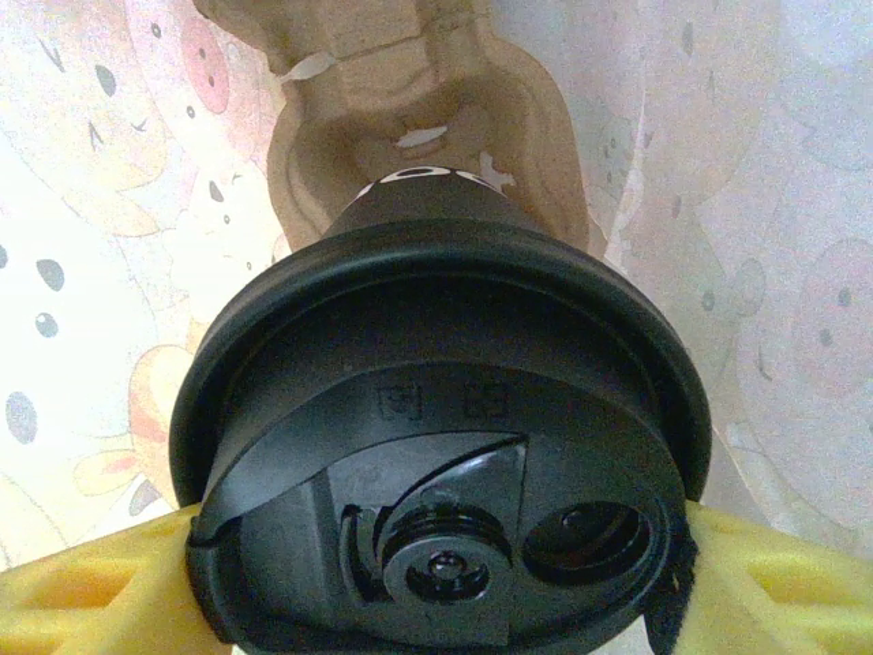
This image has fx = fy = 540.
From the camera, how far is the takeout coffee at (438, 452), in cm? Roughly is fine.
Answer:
6 cm
